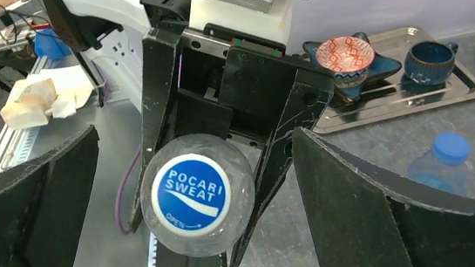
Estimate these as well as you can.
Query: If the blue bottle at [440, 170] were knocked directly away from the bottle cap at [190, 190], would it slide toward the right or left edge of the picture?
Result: right
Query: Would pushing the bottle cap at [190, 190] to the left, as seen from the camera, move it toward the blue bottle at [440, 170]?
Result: no
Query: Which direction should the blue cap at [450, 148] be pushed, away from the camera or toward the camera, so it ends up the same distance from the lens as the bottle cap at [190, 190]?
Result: toward the camera
